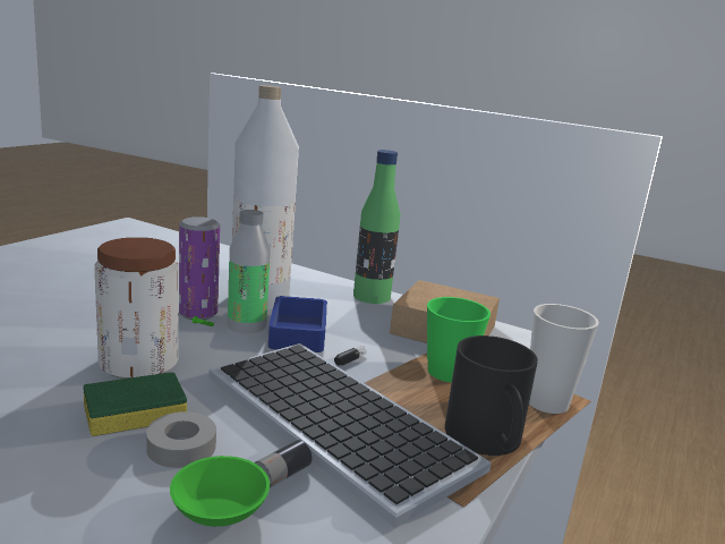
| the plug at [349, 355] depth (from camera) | 0.816 m |
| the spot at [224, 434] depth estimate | 0.652 m |
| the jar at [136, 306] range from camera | 0.699 m |
